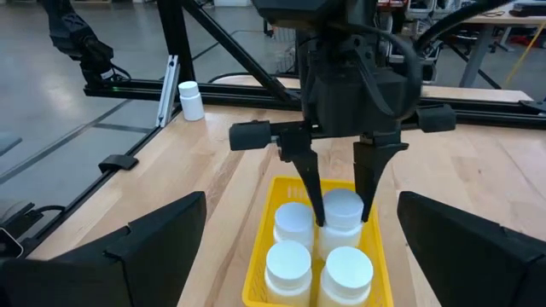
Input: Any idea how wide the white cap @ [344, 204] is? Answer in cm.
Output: 3.3
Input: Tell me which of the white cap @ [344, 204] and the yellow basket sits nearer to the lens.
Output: white cap
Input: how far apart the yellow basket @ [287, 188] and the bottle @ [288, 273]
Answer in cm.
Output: 12.1
